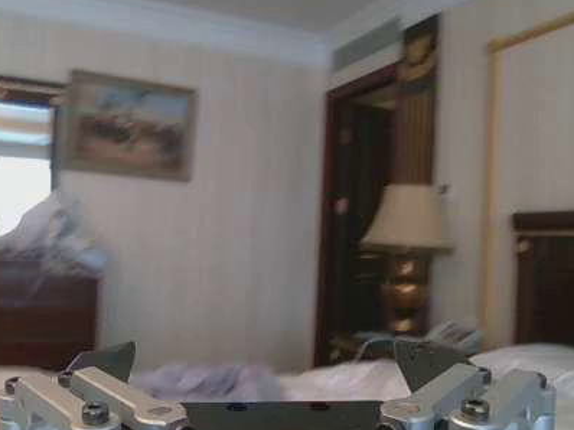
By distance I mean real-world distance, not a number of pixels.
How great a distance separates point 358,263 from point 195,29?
74.99 inches

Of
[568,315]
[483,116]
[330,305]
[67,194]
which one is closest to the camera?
[568,315]

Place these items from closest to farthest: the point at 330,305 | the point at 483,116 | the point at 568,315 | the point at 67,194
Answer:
1. the point at 568,315
2. the point at 483,116
3. the point at 67,194
4. the point at 330,305

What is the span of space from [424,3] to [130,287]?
7.766 feet

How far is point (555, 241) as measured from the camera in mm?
2304

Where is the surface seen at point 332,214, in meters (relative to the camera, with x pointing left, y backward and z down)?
(-0.307, -3.972, -0.003)

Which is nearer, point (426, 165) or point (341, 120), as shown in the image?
point (426, 165)

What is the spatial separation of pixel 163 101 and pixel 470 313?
219.2 cm

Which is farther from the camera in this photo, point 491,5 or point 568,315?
point 491,5

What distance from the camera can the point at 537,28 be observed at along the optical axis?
2517 mm

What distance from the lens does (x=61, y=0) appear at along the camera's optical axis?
10.857ft

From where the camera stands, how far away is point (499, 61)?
8.840 feet

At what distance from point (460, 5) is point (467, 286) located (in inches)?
55.38

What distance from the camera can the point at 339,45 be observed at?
12.956 feet

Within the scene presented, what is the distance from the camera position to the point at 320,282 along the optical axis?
395.6 cm

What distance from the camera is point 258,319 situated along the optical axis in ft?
12.628

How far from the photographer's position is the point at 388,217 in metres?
2.765

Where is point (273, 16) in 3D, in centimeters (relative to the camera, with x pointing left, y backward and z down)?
(9.4, -376.6, -130.6)

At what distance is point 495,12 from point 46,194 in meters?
2.428

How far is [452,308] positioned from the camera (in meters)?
2.840

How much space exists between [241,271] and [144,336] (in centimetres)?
76.0

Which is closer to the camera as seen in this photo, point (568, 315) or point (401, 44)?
point (568, 315)

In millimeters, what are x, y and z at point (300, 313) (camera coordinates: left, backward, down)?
(-91, -3987, 691)
